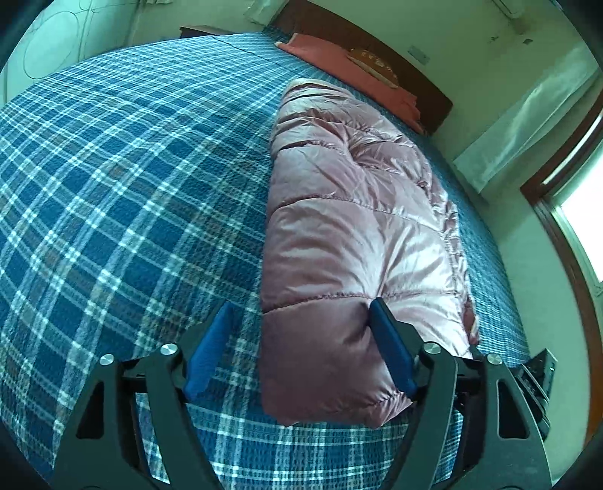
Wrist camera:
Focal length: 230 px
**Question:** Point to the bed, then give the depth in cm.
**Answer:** x=124, y=196, 14 cm

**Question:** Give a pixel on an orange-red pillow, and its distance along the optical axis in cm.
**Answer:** x=339, y=60, 103 cm

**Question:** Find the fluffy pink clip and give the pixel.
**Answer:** Can't see any fluffy pink clip

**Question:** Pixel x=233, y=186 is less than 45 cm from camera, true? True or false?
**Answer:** True

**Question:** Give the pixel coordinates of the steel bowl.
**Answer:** Steel bowl not visible

